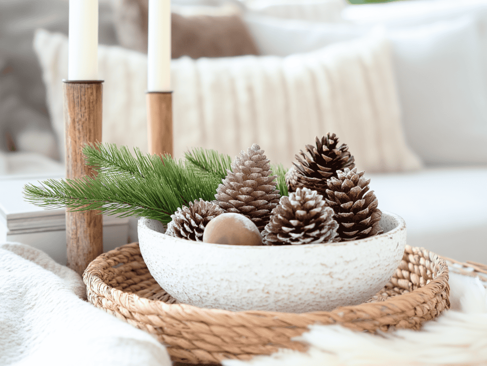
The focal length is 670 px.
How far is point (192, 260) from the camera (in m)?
0.535
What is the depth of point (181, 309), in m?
0.517
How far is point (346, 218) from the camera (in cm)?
59.3
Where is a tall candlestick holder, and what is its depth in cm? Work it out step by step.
Location: (76, 167)
Edge pixels: (82, 81), (82, 275)
Size in pixels = 275 - 81 = 194 px
Physical size ≈ 18.9 cm
Distance from the camera = focal length · physical size / size in pixels = 670 · 18.9 / 194 = 65.3 cm
